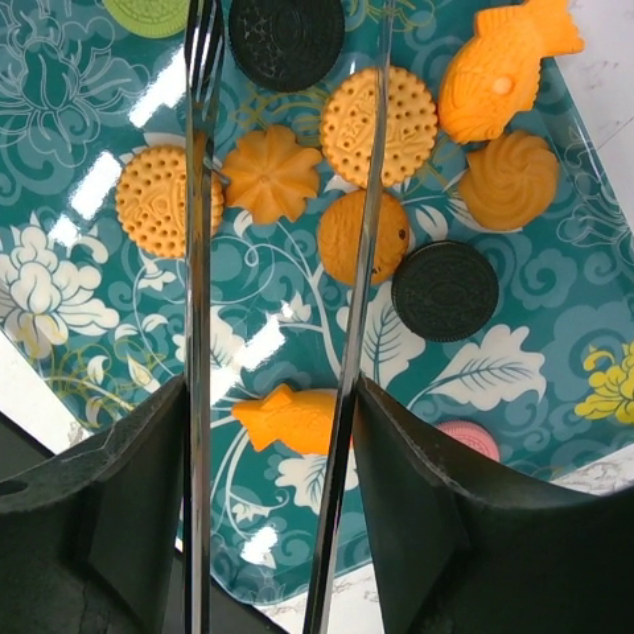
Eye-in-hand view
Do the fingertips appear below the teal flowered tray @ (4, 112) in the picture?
Yes
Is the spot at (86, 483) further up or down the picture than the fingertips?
Down
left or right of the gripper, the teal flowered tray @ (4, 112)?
Left
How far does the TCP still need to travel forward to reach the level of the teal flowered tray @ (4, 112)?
0.136 metres
